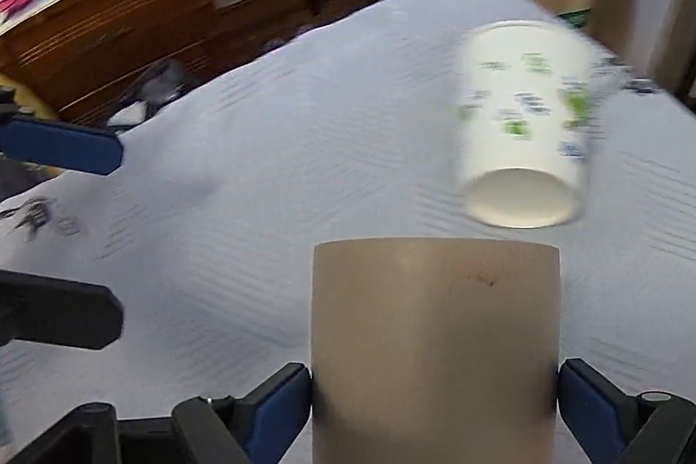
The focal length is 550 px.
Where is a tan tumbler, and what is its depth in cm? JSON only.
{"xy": [434, 341], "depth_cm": 12.3}
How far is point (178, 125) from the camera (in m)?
0.289
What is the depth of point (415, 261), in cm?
12.6
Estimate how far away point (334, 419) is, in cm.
12.6
